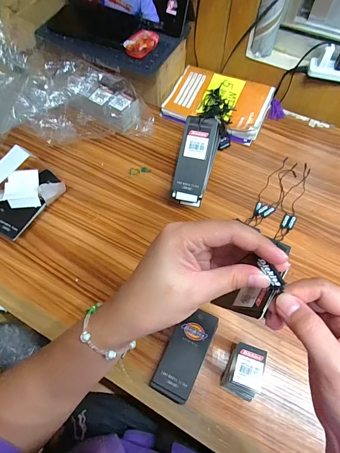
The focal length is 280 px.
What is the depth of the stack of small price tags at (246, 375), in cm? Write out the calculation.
Opposite edges: (255, 347), (236, 395)
True size ≈ 6.9 cm
Size in pixels = √((255 - 236)² + (395 - 347)²) = 52 px
Distance = focal length · true size / size in pixels = 280 · 6.9 / 52 = 37.2 cm
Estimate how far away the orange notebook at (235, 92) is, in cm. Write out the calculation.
Opposite edges: (174, 86), (265, 117)
True size ≈ 20.5 cm
Size in pixels = √((265 - 174)² + (117 - 86)²) = 96 px
Distance = focal length · true size / size in pixels = 280 · 20.5 / 96 = 59.8 cm
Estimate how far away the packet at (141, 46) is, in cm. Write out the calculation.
Opposite edges: (127, 55), (155, 32)
True size ≈ 6.6 cm
Size in pixels = √((155 - 127)² + (55 - 32)²) = 36 px
Distance = focal length · true size / size in pixels = 280 · 6.6 / 36 = 51.3 cm
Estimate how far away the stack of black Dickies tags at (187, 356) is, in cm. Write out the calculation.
Opposite edges: (203, 310), (166, 396)
True size ≈ 12.8 cm
Size in pixels = √((203 - 166)² + (396 - 310)²) = 94 px
Distance = focal length · true size / size in pixels = 280 · 12.8 / 94 = 38.1 cm
